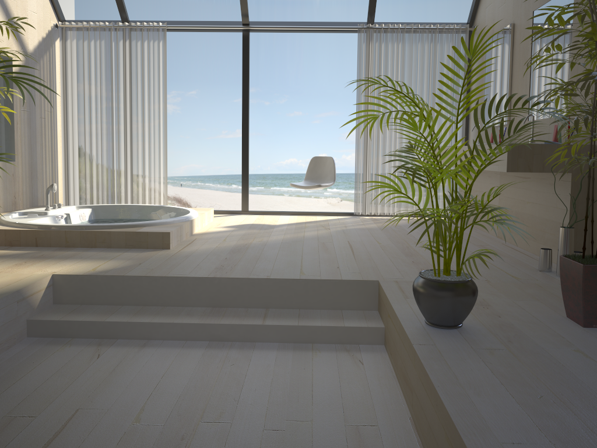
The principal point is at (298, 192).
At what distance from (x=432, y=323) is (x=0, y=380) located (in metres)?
1.81

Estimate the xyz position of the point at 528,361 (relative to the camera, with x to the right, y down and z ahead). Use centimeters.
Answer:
(78, 57, 176)

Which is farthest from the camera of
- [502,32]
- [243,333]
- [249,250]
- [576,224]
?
[502,32]

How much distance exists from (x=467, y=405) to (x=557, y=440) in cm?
24

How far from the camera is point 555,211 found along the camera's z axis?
338cm

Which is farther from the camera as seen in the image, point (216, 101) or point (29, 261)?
point (216, 101)

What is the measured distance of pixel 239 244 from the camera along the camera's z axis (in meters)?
3.95

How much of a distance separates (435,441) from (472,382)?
209 millimetres

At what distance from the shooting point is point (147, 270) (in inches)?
120

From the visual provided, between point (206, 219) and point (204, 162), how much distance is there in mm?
11012

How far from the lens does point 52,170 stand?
18.5 feet

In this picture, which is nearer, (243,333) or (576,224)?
(243,333)

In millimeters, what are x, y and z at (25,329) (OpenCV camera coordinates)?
(-1397, 696, 2639)

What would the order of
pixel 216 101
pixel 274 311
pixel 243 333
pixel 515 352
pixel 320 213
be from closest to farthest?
pixel 515 352 → pixel 243 333 → pixel 274 311 → pixel 320 213 → pixel 216 101

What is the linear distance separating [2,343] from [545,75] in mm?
3887

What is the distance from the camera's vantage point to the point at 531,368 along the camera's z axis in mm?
1699

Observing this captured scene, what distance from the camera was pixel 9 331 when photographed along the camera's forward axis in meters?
2.50

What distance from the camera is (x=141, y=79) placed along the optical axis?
5.71m

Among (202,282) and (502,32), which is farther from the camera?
(502,32)

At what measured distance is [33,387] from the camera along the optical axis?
2.09 metres

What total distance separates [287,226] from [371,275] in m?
2.03

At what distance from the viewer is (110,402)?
1975 millimetres

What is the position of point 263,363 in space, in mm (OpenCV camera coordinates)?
(-159, 781, 2361)
